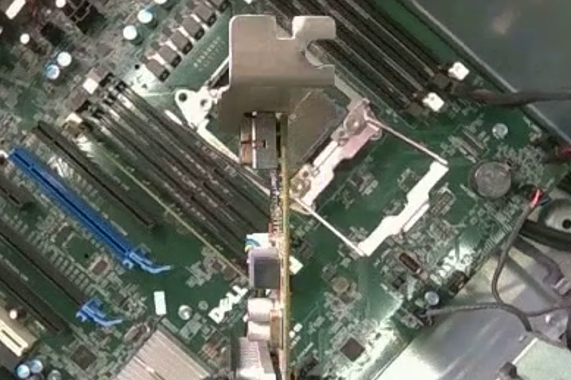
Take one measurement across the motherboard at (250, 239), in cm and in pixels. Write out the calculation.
True size ~ 28.3 cm
Endpoints: (16, 38), (390, 360)
Size in the image = sqrt((390 - 16)**2 + (360 - 38)**2) = 494 px
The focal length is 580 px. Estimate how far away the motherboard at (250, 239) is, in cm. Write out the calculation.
Distance = focal length * true size / size in the image = 580 * 28.3 / 494 = 33.2 cm
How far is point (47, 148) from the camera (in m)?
0.34
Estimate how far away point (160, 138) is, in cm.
32.9
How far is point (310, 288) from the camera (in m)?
0.33
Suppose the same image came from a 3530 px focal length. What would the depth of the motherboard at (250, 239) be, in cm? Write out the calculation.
Distance = focal length * true size / size in the image = 3530 * 28.3 / 494 = 202.2 cm
